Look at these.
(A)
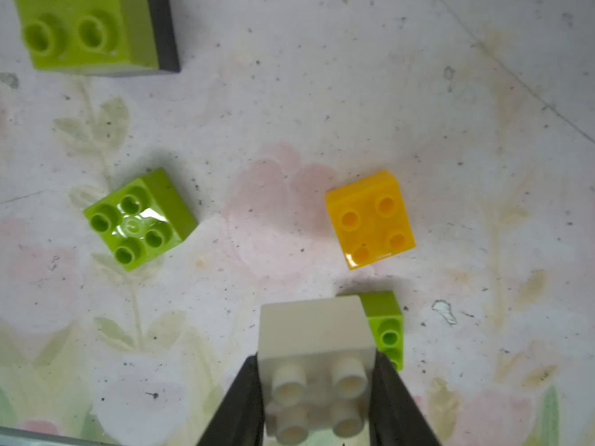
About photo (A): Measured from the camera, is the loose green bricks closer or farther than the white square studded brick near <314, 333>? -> farther
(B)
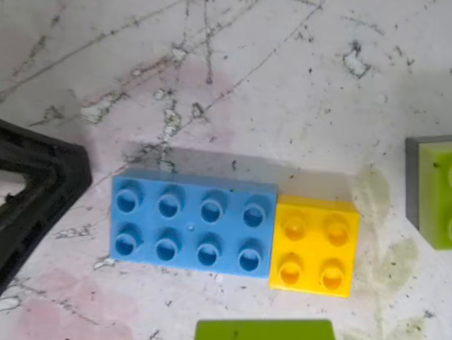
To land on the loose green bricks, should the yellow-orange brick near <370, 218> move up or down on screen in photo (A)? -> down
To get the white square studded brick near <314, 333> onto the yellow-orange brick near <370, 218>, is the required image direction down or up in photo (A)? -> up
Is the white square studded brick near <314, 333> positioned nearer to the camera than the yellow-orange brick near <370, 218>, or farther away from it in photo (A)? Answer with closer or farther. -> closer
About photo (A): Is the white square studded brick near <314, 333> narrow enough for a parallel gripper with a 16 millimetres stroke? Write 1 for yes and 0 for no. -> 0
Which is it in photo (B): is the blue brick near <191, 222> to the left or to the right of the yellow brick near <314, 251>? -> left
